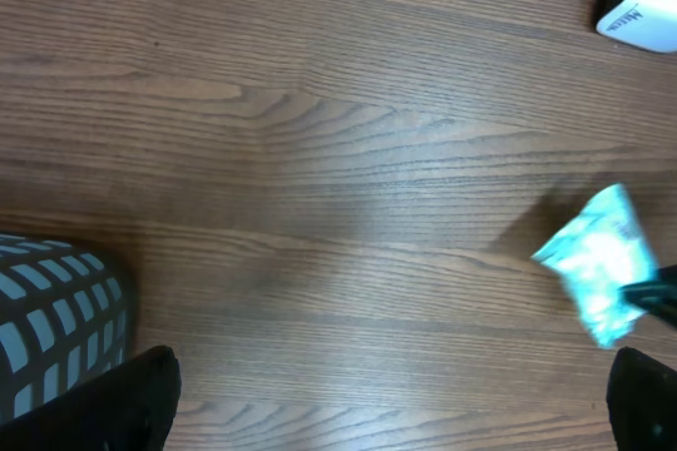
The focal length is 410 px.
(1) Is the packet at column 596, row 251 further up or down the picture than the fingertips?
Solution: In the picture, the packet at column 596, row 251 appears further up.
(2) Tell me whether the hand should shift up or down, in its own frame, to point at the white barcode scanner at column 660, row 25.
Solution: You'd move up.
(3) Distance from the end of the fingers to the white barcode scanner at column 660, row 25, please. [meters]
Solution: approx 0.394 meters
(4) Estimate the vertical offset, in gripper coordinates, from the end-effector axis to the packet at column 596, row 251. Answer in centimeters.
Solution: The gripper should go 9.4 centimeters down.
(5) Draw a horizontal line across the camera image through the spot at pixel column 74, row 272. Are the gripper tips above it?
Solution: No.
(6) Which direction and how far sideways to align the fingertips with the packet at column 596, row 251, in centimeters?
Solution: About 17.2 centimeters right.
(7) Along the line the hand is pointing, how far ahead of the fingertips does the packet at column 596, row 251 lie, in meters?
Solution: About 0.222 meters along the axis.
